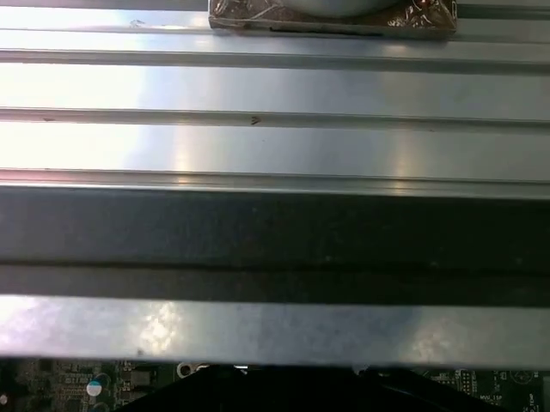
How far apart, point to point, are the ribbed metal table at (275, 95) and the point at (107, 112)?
11.0 cm
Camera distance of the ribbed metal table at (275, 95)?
22.3 cm
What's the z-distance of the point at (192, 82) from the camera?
22.2 cm
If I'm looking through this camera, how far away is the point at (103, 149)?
21.7 cm
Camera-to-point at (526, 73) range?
22.6 cm
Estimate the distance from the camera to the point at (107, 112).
22.0 cm
